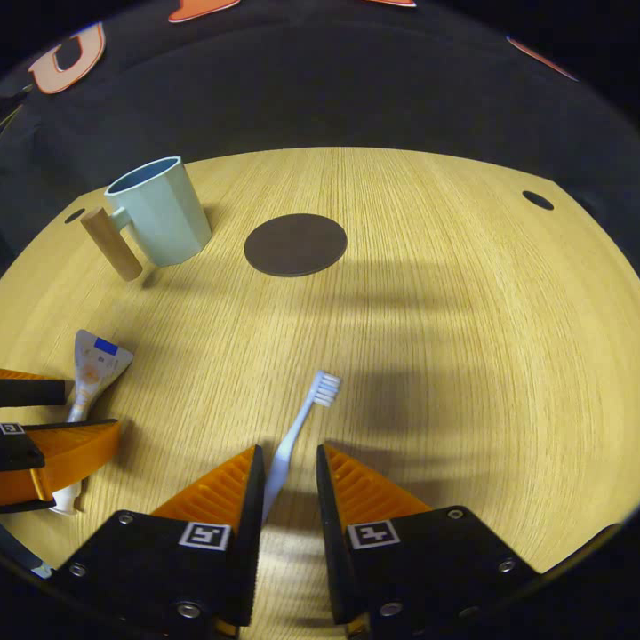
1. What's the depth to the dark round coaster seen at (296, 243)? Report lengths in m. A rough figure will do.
0.25 m from the camera.
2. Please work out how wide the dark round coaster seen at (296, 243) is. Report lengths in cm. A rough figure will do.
10 cm wide.
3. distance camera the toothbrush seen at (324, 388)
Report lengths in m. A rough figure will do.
The camera is 0.17 m from the toothbrush seen at (324, 388).
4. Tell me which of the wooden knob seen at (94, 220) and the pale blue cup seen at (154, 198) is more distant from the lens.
The pale blue cup, by depth.
